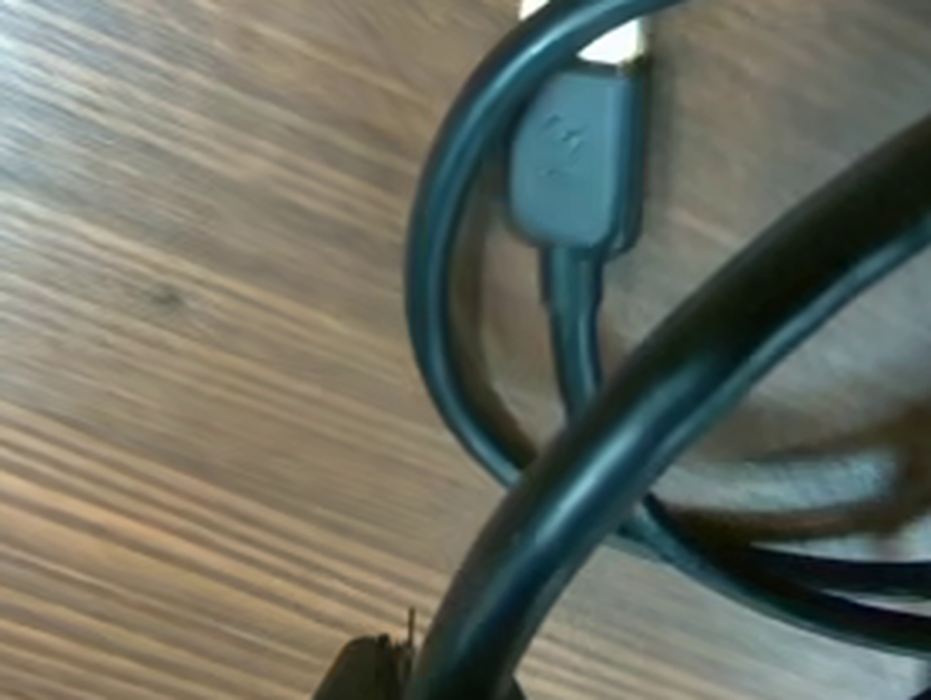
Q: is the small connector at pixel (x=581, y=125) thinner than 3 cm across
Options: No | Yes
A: Yes
